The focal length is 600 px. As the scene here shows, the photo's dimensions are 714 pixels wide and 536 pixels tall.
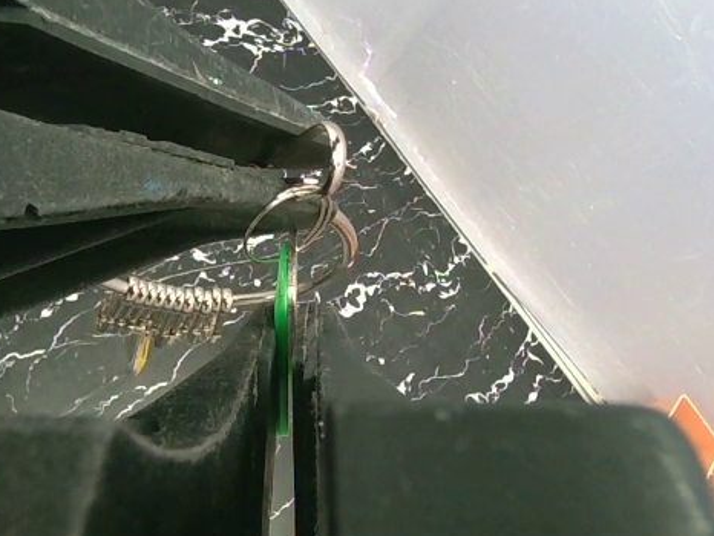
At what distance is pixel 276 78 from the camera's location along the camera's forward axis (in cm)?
64.6

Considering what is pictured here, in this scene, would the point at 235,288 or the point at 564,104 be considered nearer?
the point at 235,288

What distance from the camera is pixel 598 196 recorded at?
611 millimetres

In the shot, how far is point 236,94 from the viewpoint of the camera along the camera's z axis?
0.346 ft

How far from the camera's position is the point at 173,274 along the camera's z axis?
1.613 feet

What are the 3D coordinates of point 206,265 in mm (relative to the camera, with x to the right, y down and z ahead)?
(-129, -2, 510)

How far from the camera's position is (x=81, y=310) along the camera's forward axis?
1.444 ft

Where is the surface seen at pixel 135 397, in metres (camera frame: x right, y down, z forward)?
(-0.162, 0.095, 0.436)

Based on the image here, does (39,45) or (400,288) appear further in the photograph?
(400,288)

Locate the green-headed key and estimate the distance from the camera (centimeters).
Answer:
[284, 314], 12.0 centimeters

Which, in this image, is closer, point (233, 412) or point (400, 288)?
point (233, 412)

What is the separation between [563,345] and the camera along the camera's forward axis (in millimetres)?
694

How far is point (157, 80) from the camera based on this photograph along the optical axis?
0.308 feet

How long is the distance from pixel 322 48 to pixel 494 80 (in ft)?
0.693

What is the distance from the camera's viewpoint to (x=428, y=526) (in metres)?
0.031

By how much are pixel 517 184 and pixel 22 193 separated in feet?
2.062

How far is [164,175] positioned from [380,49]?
0.643 m

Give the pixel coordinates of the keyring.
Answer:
(307, 225)

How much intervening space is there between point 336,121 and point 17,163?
611 millimetres
